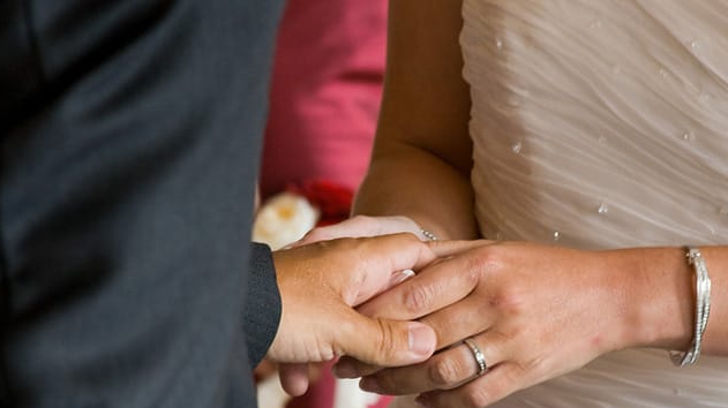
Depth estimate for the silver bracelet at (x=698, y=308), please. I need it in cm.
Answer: 105.2
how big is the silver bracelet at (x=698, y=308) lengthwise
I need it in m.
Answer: 0.065
